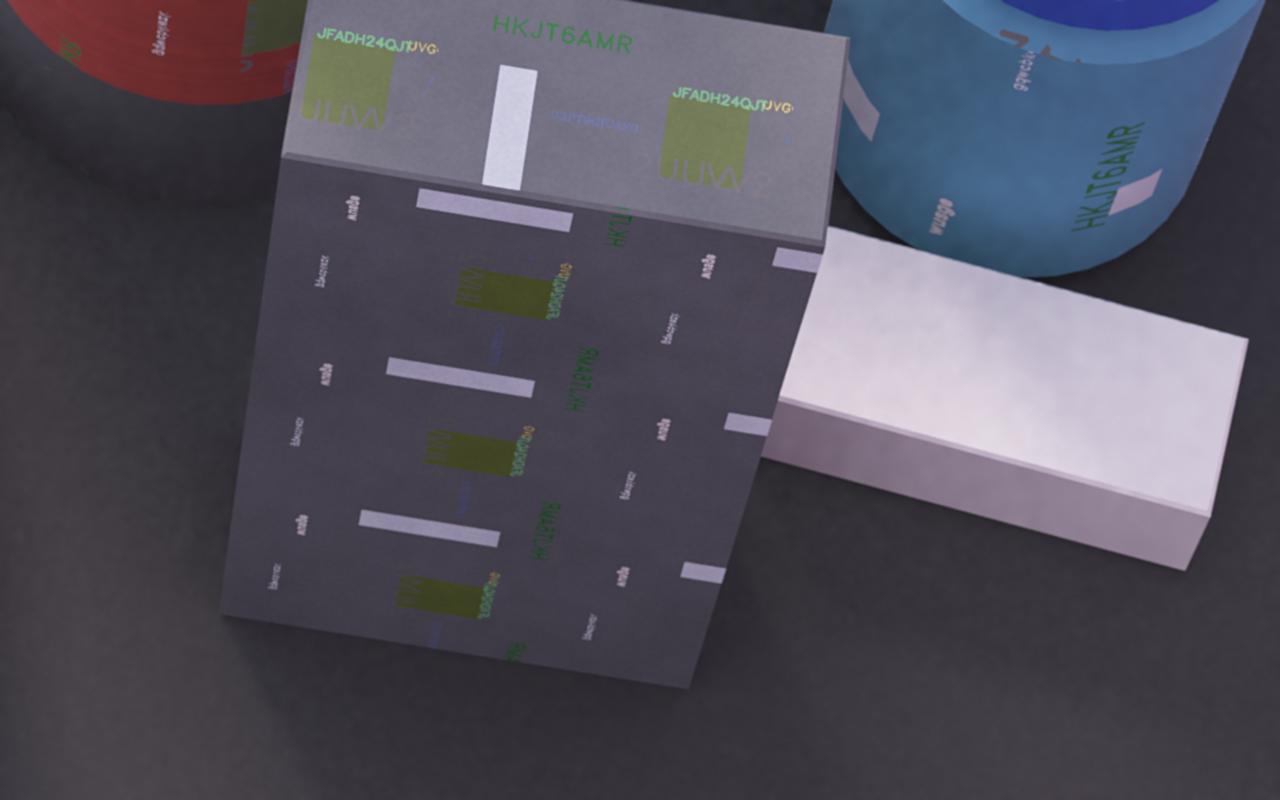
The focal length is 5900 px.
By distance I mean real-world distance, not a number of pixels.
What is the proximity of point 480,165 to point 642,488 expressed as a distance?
106 mm

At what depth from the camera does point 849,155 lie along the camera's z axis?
3.883 feet

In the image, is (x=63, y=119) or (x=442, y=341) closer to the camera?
(x=442, y=341)

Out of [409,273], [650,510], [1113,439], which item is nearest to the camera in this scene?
[409,273]

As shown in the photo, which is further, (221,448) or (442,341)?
(221,448)

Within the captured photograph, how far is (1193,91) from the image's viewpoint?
3.732 feet

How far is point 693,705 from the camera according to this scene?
44.94 inches

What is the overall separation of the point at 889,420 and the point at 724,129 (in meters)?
0.165

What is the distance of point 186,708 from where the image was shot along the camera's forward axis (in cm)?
112.8

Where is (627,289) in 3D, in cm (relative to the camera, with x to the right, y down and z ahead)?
(-0.2, -1.9, 100.6)

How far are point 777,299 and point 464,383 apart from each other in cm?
6.9

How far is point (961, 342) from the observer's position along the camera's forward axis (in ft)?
3.793

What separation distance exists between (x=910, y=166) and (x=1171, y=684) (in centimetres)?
11.4

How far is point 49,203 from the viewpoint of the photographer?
46.26 inches

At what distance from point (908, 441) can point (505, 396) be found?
128 millimetres

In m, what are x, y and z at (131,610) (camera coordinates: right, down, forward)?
(-0.098, 0.041, 1.136)

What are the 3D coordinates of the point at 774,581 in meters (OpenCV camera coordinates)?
(0.026, 0.036, 1.156)

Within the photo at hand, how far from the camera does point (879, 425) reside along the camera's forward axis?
1146 mm

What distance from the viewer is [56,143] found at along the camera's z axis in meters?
1.174

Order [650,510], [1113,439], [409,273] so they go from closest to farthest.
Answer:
[409,273]
[650,510]
[1113,439]

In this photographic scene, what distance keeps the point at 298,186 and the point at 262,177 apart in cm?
18.7

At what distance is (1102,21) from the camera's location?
1105mm
